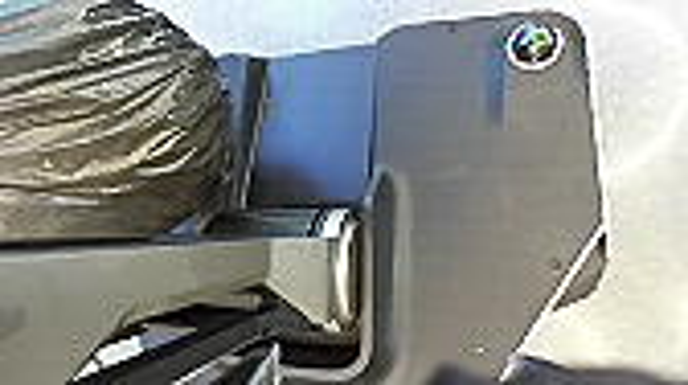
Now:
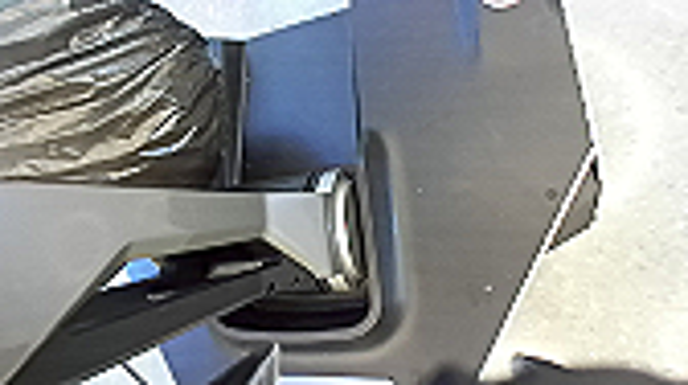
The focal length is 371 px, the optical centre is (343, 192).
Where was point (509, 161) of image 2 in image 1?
[517, 225]
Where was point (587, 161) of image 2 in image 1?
[595, 238]
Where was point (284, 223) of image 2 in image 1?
[286, 269]
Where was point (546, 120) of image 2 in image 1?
[560, 189]
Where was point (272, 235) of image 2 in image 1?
[273, 280]
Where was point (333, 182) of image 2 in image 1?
[339, 225]
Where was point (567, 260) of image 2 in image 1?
[562, 319]
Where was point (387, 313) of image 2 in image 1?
[373, 361]
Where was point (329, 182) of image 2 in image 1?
[334, 226]
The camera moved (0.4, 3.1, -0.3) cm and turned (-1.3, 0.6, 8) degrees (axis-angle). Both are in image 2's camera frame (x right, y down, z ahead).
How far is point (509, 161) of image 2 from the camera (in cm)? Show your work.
Same point in image 1: (517, 225)
Lens distortion: small
With the camera's turn undone = (517, 225) rotated by (1.3, -0.6, -8) degrees = (514, 192)
Shift in y = 192 - 161 = 31 px
Pixels from centre = 192 - 192 = 0 px
Depth = (focal length × move down - pixels from centre × move ahead) / shift = (371 × 3.1 - 0 × (-0.3)) / 31 = (1150.1 - 0) / 31 = 1150.1 / 31 = 37.1 cm
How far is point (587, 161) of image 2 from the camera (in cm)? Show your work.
Same point in image 1: (595, 238)
Lens distortion: small
With the camera's turn undone = (595, 238) rotated by (1.3, -0.6, -8) degrees = (592, 194)
Shift in y = 194 - 161 = 33 px
Pixels from centre = 194 - 192 = 2 px
Depth = (focal length × move down - pixels from centre × move ahead) / shift = (371 × 3.1 - 2 × (-0.3)) / 33 = (1150.1 - (-0.6)) / 33 = 1150.7 / 33 = 34.9 cm
